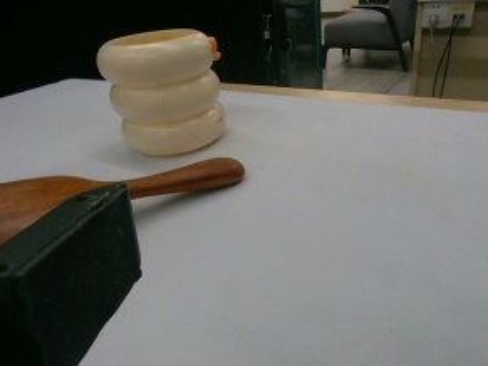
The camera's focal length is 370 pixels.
Range to the cup at (x=163, y=93)? No need to be exact. ~0.31 m
How about the cup at (x=163, y=93), does it exceed 0.2 m across? (yes/no) no
